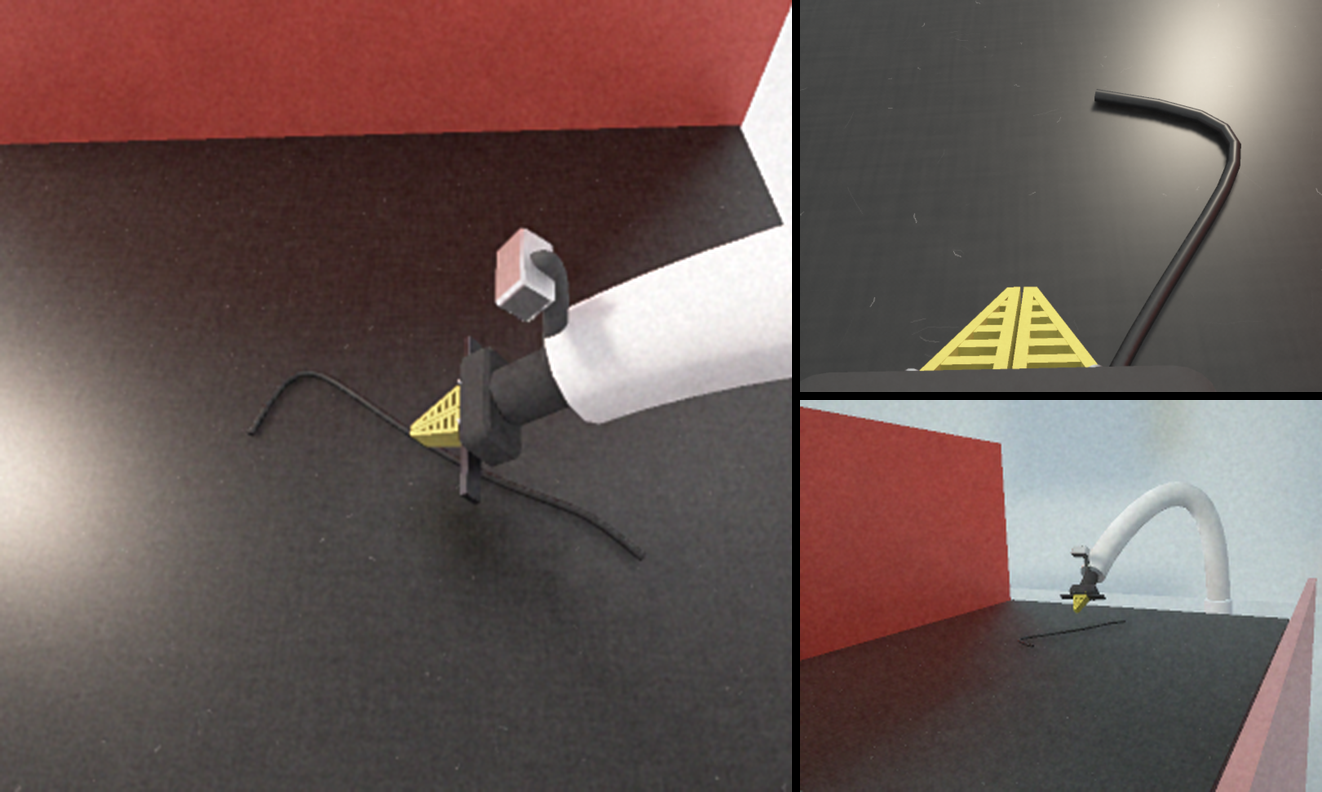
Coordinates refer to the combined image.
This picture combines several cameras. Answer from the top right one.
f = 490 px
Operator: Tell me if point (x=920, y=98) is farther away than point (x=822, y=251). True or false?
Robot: true
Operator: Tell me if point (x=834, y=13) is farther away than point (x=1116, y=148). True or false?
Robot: true
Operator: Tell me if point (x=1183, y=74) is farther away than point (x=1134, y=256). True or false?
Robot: true
